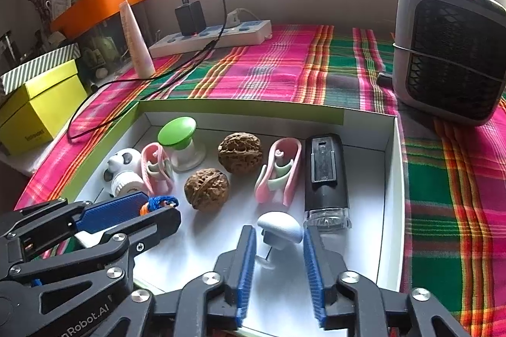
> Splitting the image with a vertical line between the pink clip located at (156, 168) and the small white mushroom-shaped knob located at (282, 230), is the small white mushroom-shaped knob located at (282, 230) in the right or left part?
Right.
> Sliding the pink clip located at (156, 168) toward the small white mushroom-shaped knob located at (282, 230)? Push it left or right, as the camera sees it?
Right.
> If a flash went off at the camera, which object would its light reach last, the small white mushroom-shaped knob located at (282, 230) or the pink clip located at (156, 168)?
The pink clip.
